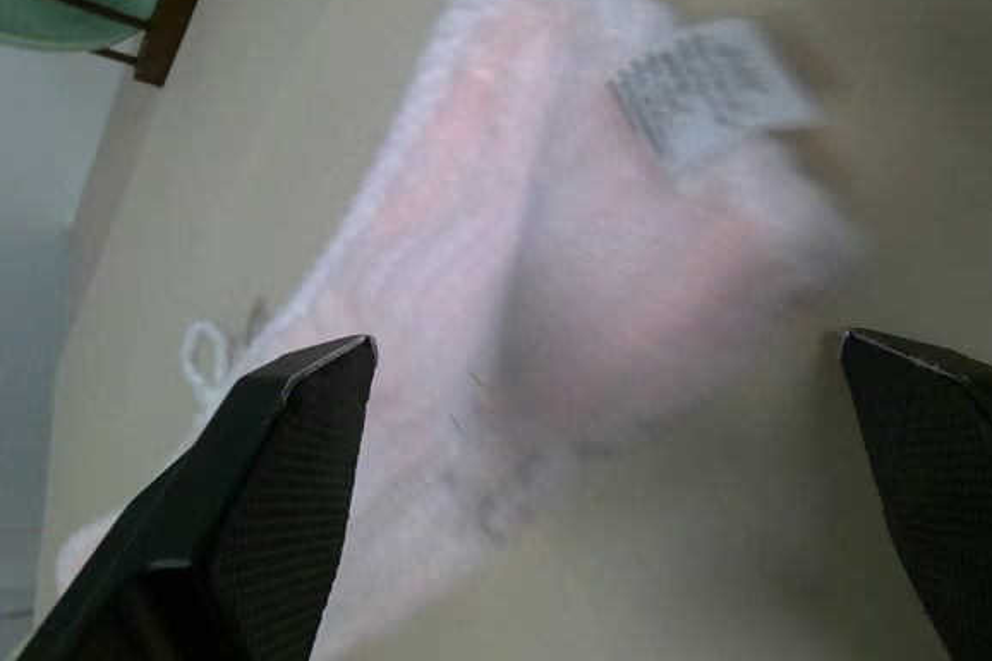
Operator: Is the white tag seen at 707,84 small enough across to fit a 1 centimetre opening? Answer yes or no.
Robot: No.
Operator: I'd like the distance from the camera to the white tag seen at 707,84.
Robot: Roughly 10.1 centimetres.
